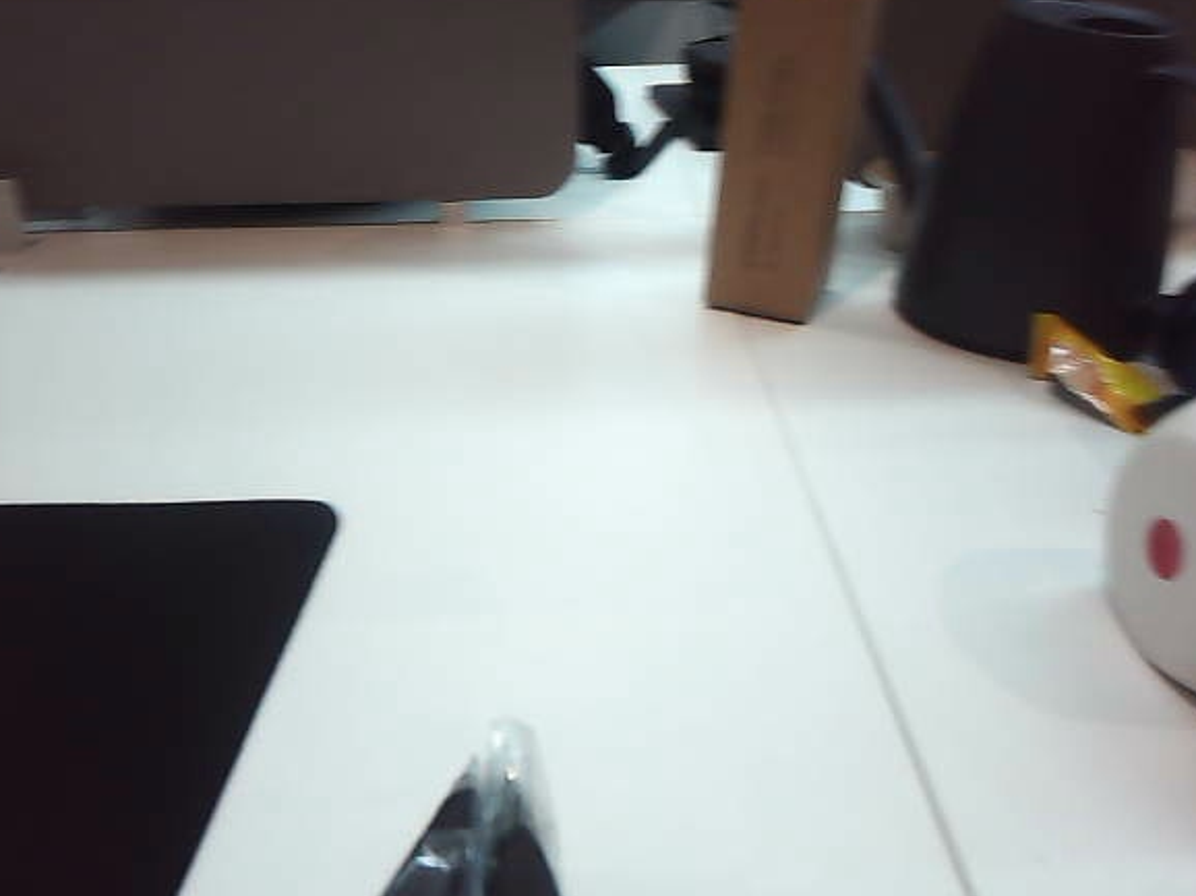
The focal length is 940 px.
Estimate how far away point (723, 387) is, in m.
0.495
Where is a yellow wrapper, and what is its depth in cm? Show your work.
Pixel: (1099, 371)
Edges: (1029, 341), (1151, 407)
Size in the image = √((1151 - 1029)² + (407 - 341)²) = 139 px
Physical size ≈ 6.7 cm
Depth = focal length · physical size / size in the image = 940 · 6.7 / 139 = 45.3 cm
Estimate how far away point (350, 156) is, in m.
0.711
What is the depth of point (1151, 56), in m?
0.450
